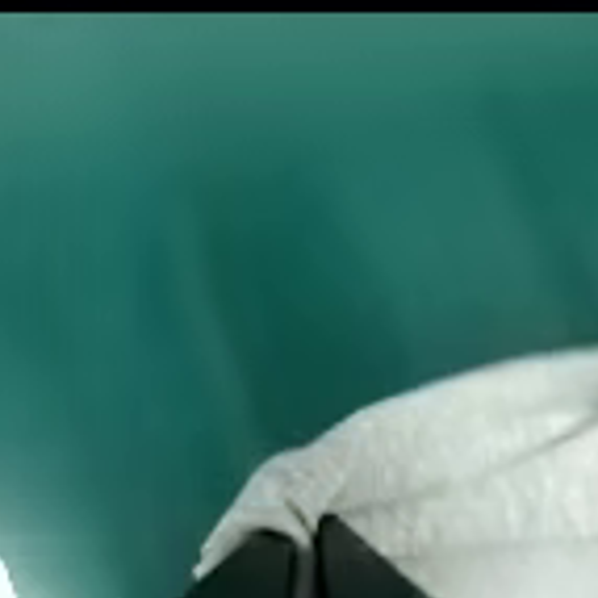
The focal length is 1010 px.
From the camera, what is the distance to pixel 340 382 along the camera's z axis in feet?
1.70

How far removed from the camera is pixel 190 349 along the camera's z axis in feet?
1.72

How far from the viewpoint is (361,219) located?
22.21 inches

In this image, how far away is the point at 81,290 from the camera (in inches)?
21.01

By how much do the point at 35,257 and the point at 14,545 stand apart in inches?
6.06

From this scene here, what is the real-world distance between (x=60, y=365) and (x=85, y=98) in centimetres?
16.1

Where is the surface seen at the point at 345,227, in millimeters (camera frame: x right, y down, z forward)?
(26, -39, 562)

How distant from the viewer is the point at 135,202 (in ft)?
1.84

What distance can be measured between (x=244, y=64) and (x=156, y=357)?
0.19 metres

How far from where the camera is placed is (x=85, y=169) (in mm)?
564

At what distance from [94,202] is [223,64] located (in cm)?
11.3

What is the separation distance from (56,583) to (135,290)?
0.516 feet

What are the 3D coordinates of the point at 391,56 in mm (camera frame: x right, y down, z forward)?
(54, -142, 600)

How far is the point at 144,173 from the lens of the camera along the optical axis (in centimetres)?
56.7

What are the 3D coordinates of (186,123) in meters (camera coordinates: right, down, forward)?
(-0.064, -0.099, 0.580)

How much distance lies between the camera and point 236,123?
0.58 metres

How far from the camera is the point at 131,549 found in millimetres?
479

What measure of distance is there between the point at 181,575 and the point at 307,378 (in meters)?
0.12
